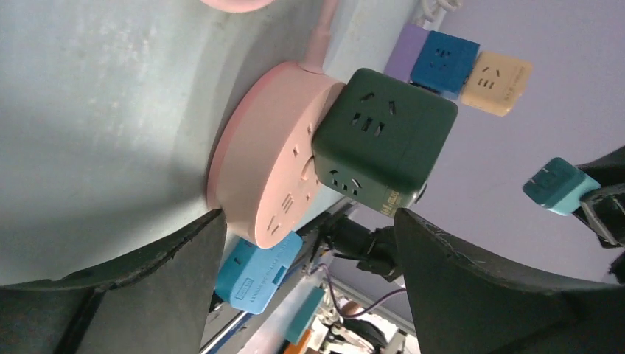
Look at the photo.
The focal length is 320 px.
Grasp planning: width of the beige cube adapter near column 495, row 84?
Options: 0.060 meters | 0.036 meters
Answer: 0.060 meters
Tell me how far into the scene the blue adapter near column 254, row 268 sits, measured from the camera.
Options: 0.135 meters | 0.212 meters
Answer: 0.212 meters
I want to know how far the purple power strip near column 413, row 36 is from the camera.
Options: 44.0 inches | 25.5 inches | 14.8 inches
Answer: 14.8 inches
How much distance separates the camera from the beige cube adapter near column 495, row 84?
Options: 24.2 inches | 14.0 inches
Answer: 14.0 inches
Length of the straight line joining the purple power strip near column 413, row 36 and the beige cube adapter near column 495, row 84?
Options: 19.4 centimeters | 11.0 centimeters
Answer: 11.0 centimeters
